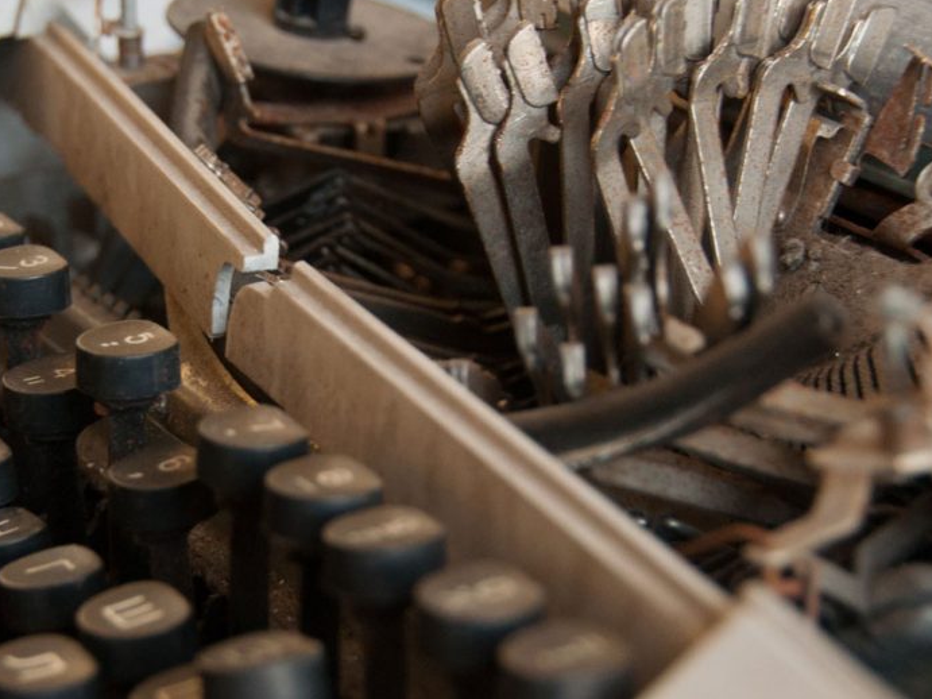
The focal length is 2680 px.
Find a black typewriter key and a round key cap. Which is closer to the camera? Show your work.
Black typewriter key: pixel (242, 494), depth ≈ 32.7 cm
Round key cap: pixel (474, 611), depth ≈ 28.9 cm
Compare the depths: 28.9 < 32.7
Answer: round key cap
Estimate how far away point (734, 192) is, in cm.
37.5
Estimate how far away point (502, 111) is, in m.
0.379
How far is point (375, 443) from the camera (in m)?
0.335
